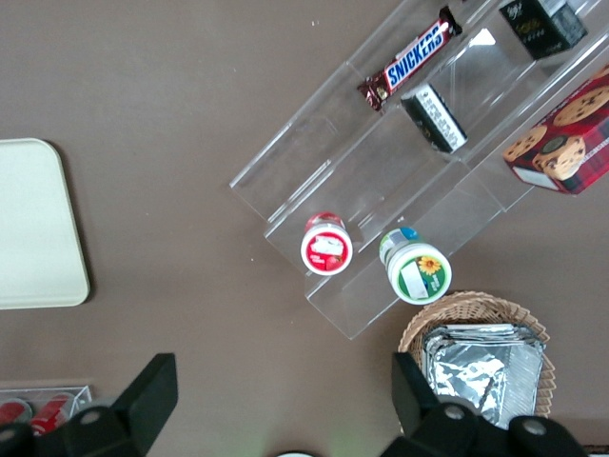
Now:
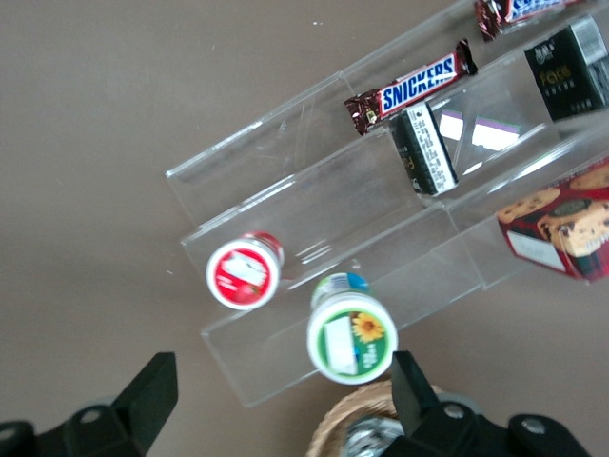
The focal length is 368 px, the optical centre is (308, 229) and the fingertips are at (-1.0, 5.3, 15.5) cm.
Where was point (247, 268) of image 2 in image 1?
[329, 244]
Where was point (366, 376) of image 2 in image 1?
[436, 295]
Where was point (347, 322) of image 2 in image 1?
[415, 265]
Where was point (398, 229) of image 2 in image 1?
[429, 186]
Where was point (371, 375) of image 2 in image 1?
[439, 294]
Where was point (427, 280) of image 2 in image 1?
[460, 217]
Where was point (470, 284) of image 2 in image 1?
[493, 211]
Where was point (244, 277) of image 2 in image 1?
[328, 252]
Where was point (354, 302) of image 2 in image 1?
[415, 250]
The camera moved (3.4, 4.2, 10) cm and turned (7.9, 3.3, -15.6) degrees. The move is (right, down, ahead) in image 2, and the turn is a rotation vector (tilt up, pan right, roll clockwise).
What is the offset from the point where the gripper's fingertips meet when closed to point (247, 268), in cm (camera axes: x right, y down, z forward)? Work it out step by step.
In image 1: (329, 244)
Lens distortion: small
With the camera's turn undone = (329, 244) rotated by (-7.9, -3.3, 15.6) degrees = (296, 297)
Shift in x = 296 - 247 = 49 px
Pixels from centre = 296 - 308 = -12 px
Depth = (focal length × move right - pixels from centre × move ahead) / shift = (368 × 3.4 - (-12) × 10) / 49 = (1251.2 - (-120)) / 49 = 1371.2 / 49 = 28.0 cm
Right of the camera = (x - centre x) × depth / focal length = (247 - 308) × 28.0 / 368 = -4.6 cm
Down from the camera = (y - centre y) × depth / focal length = (268 - 229) × 28.0 / 368 = 3.0 cm
From the fingertips = (right, down, depth) - fingertips = (-4.6, 3.0, 28.0) - (-1.0, 5.3, 15.5) = (-3.6, -2.3, 12.5) cm
If I closed now, would that point be between the fingertips? no
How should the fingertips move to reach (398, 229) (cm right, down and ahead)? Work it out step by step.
In image 1: (429, 186)
Lens distortion: small
With the camera's turn undone = (429, 186) rotated by (-7.9, -3.3, 15.6) degrees = (406, 267)
Shift in y = 267 - 229 = 38 px
Pixels from centre = 267 - 229 = 38 px
Depth = (focal length × move down - pixels from centre × move ahead) / shift = (368 × 4.2 - 38 × 10) / 38 = (1545.6 - 380) / 38 = 1165.6 / 38 = 30.7 cm
Right of the camera = (x - centre x) × depth / focal length = (398 - 308) × 30.7 / 368 = 7.5 cm
Down from the camera = (y - centre y) × depth / focal length = (229 - 229) × 30.7 / 368 = 0.0 cm
From the fingertips = (right, down, depth) - fingertips = (7.5, 0.0, 30.7) - (-1.0, 5.3, 15.5) = (8.5, -5.3, 15.2) cm
If I closed now, would that point be between the fingertips? no
